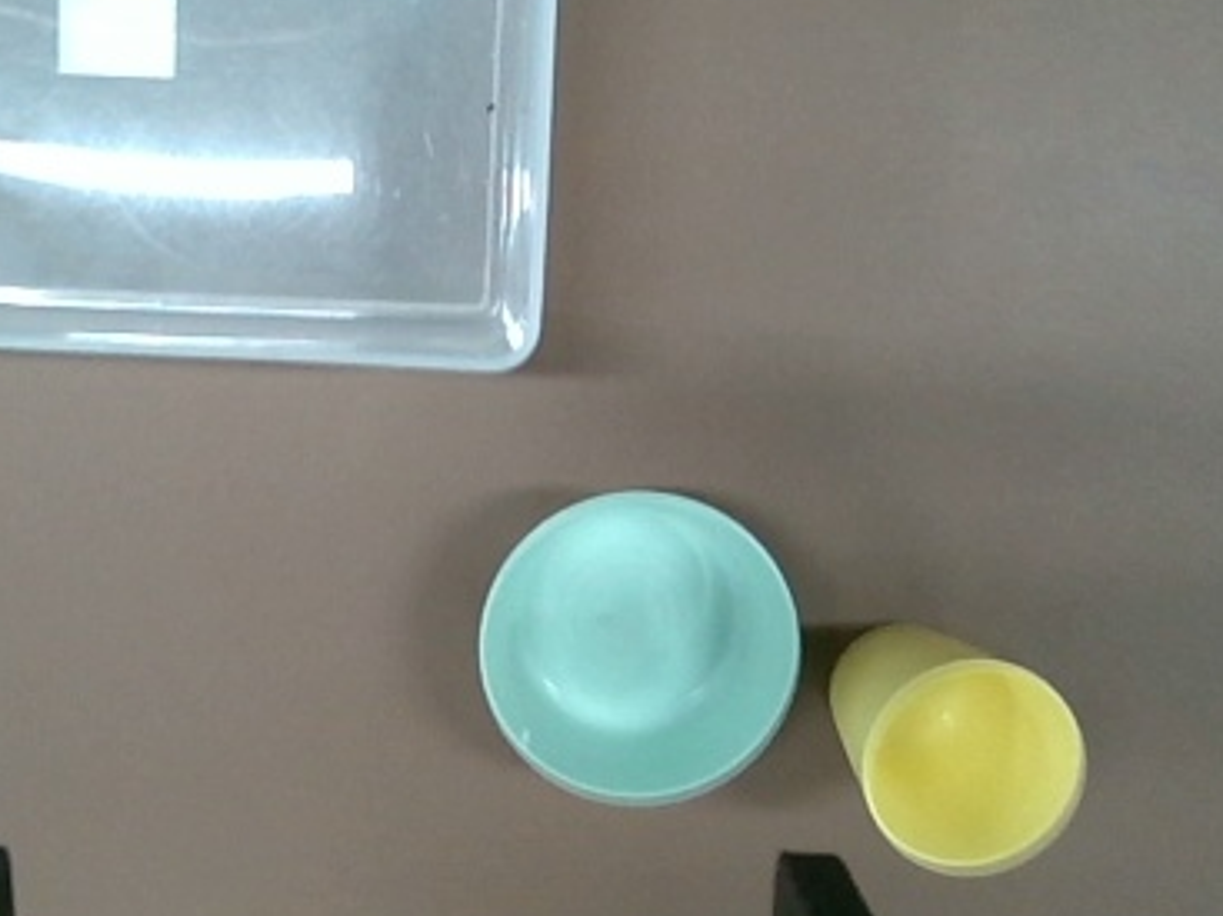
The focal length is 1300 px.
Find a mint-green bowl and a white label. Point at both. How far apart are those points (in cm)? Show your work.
Mint-green bowl: at (638, 634), depth ≈ 52.8 cm
White label: at (111, 24), depth ≈ 50.1 cm
Offset across the image ≈ 31.8 cm
Depth offset = 52.8 − 50.1 = 2.7 cm
Straight-line distance = √(offset across the image² + depth offset²) = √(31.8² + 2.7²) = 31.9 cm
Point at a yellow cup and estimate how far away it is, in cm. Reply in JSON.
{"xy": [964, 744], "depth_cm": 48.5}
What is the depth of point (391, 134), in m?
0.51
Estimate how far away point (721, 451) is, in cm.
52.3
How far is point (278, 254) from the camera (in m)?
0.51
